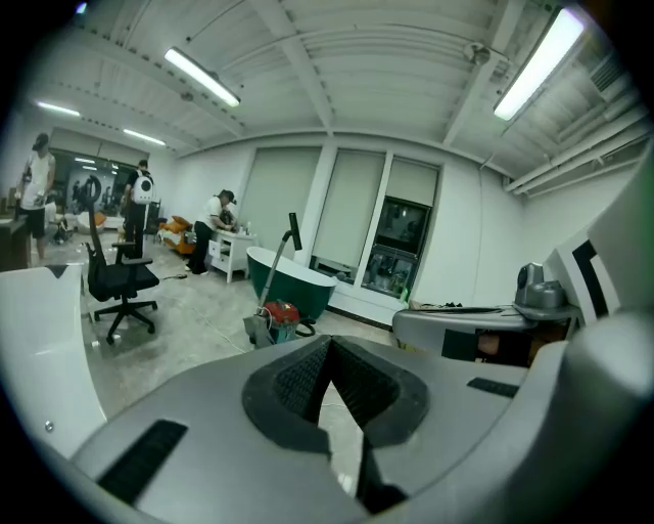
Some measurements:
vacuum cleaner in frame: yes
